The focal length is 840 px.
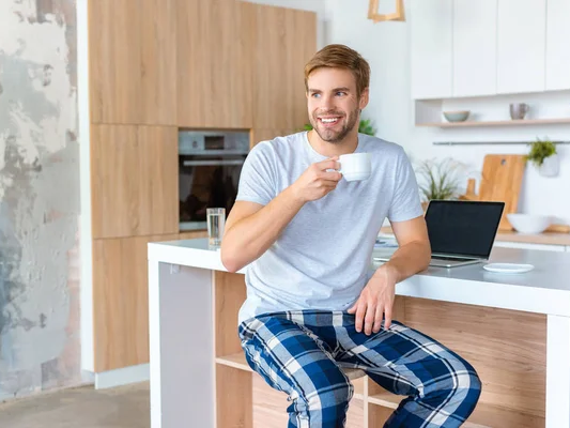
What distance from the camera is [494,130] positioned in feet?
16.7

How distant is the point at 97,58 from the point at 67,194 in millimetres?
749

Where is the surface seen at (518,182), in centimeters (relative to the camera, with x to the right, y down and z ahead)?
(136, -18, 493)

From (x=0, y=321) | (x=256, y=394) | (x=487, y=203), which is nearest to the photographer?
(x=487, y=203)

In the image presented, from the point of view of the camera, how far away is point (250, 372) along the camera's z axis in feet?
10.5

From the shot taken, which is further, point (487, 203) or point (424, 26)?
point (424, 26)

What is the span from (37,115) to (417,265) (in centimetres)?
279

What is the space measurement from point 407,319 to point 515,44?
8.13 feet

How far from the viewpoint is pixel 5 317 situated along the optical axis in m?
4.35

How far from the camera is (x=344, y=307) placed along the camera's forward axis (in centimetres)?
227

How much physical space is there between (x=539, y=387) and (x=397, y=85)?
339 centimetres

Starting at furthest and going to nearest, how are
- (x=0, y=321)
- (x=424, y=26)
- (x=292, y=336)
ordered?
1. (x=424, y=26)
2. (x=0, y=321)
3. (x=292, y=336)

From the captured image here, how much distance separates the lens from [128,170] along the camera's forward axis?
15.3ft

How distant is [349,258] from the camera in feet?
7.42

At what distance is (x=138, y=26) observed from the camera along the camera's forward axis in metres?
4.67

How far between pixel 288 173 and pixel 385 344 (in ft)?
1.71

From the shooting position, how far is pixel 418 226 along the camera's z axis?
2.38 metres

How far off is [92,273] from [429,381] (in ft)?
9.26

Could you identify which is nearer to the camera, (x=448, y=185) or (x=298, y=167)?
(x=298, y=167)

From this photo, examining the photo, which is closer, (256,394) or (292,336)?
(292,336)

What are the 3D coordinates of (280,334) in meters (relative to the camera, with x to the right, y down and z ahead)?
(-0.01, 0.31, 2.15)

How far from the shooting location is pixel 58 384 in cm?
461

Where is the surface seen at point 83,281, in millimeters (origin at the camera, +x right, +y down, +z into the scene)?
(-1107, 374, 4634)
